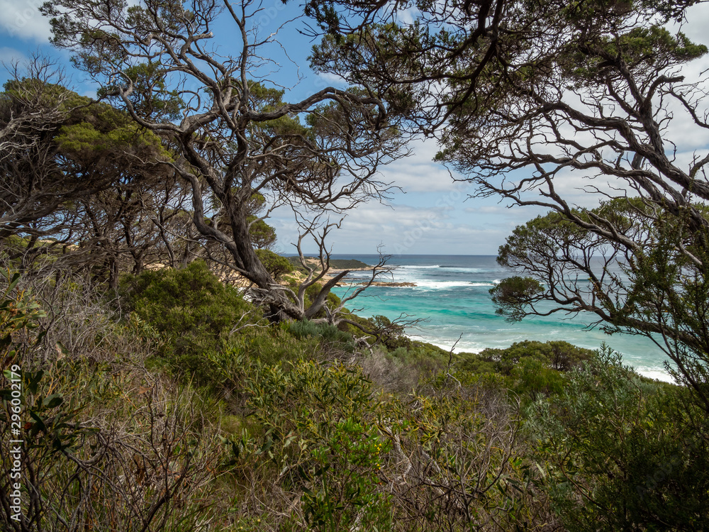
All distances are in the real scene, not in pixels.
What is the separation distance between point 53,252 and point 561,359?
17560 mm

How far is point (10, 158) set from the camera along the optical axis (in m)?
8.15

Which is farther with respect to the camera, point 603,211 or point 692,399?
point 603,211

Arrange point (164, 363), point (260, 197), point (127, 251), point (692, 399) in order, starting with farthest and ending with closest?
point (260, 197) → point (127, 251) → point (164, 363) → point (692, 399)

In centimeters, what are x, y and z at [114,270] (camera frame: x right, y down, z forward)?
(-667, 13, 975)

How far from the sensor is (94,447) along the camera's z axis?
5.90ft

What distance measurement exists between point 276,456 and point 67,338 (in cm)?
227

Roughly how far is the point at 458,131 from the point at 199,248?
9600 mm

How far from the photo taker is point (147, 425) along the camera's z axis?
2.29 m

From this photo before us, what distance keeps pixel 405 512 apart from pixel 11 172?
1105 centimetres

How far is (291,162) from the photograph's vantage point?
27.9ft

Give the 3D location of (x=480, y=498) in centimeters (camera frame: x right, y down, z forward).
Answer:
(64, 119, 180)

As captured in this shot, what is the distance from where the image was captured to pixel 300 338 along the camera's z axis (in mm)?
5855

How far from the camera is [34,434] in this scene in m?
1.32

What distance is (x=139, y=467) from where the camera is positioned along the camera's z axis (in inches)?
68.9

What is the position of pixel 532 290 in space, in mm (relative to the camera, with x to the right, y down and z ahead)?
(5351, 737, 10562)

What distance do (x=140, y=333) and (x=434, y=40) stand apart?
5.07 meters

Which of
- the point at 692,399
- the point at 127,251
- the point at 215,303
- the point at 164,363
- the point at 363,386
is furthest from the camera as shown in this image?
the point at 127,251

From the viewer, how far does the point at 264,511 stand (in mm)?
1929

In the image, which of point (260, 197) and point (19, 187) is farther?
point (260, 197)

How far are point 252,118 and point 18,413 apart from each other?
6037 mm

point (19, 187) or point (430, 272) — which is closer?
point (19, 187)

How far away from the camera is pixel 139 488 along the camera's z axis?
6.00 feet
